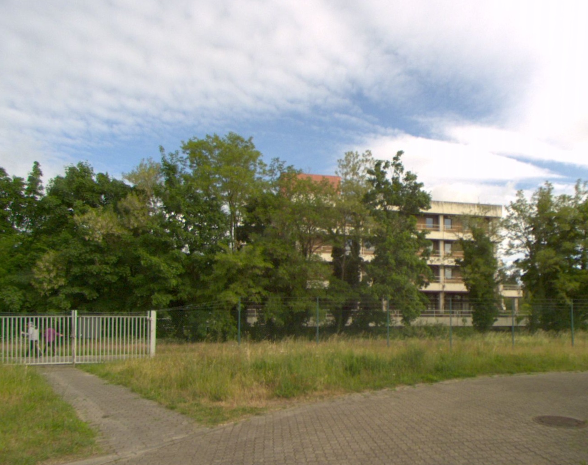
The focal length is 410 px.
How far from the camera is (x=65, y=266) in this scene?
2649cm

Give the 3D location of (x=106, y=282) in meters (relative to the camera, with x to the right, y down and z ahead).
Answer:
(-10.70, 3.12, 25.88)

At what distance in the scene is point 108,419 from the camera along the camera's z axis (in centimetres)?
714

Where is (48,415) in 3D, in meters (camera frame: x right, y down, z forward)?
(-4.16, 3.17, 7.31)

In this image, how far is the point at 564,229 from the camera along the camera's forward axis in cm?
2883

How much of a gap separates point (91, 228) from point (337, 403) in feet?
79.2

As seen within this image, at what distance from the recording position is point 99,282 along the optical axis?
26255mm

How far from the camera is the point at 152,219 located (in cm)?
2760

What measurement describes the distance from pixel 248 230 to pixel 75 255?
436 inches

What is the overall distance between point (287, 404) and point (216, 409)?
1.29 metres

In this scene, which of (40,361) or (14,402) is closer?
(14,402)

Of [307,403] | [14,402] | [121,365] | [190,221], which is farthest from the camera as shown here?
[190,221]

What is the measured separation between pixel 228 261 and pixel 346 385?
1683 cm

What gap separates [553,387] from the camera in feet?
29.7

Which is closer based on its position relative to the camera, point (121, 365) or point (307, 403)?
point (307, 403)

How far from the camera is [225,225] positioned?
2846 centimetres

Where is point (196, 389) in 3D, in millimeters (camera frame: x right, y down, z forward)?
(-2017, 3294, 8554)

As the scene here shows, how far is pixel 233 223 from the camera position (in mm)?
32337

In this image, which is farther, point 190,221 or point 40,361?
point 190,221

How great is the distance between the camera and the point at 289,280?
25524 mm

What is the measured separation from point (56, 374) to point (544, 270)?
1317 inches

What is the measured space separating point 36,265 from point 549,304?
121ft

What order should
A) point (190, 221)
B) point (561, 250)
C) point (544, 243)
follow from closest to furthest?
1. point (190, 221)
2. point (561, 250)
3. point (544, 243)
